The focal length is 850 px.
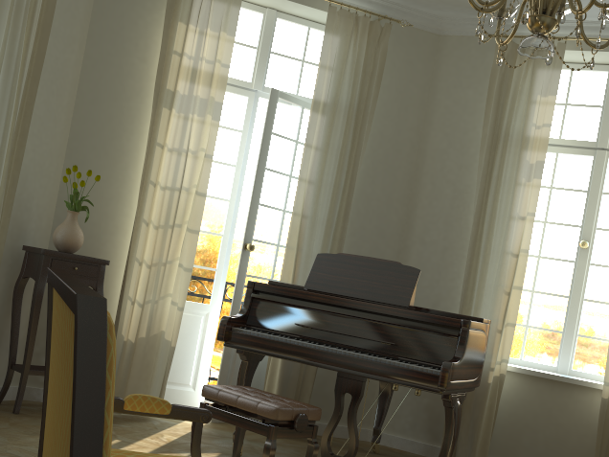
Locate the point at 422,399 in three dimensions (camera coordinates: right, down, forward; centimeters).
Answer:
(97, 140, 690)

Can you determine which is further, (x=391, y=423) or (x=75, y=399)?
(x=391, y=423)

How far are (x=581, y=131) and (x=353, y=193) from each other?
6.40 ft

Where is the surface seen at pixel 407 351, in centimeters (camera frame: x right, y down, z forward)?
(61, 72, 498)

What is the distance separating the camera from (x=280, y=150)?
695cm

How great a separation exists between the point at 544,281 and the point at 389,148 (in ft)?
5.54

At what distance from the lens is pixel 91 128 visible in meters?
6.39

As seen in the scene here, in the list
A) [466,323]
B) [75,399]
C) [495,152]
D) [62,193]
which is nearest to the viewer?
[75,399]

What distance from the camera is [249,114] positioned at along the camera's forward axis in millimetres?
7080

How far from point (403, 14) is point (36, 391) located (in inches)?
164

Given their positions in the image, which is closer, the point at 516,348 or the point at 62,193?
the point at 62,193

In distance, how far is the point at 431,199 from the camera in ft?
23.3

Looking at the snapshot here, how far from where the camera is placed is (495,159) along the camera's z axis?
6779 millimetres

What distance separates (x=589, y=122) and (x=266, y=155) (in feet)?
8.68

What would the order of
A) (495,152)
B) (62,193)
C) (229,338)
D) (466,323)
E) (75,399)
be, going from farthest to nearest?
(495,152)
(62,193)
(229,338)
(466,323)
(75,399)

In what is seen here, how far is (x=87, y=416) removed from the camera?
4.84 ft

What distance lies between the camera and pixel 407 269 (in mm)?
5228

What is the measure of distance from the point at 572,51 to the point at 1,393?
5019mm

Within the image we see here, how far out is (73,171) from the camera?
5.91m

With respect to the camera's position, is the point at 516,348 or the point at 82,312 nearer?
the point at 82,312

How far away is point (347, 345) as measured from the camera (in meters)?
5.15

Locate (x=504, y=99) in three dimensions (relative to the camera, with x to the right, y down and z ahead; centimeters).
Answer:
(159, -102, 680)

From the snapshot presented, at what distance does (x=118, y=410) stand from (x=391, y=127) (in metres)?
4.80
